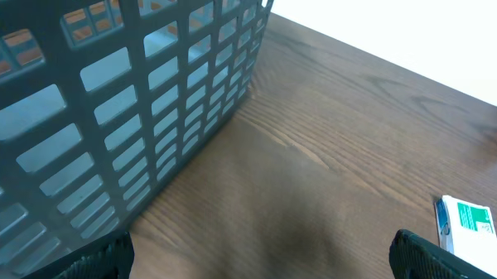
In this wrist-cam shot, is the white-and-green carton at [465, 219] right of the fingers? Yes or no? yes
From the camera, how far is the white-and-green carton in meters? 0.304 m
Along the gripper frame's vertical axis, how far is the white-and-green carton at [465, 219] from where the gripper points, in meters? 0.134 m down
